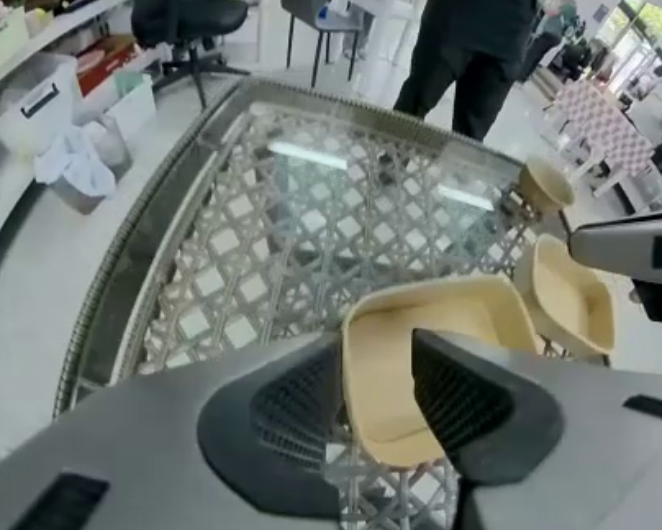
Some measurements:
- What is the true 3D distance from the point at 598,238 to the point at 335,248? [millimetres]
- 224mm
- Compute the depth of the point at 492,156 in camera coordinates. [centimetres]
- 35.6cm
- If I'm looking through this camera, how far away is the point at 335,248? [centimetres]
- 25.6cm
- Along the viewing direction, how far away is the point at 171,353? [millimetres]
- 196mm
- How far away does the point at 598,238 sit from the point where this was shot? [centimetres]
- 10.0cm
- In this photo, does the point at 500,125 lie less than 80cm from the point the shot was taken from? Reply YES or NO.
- NO
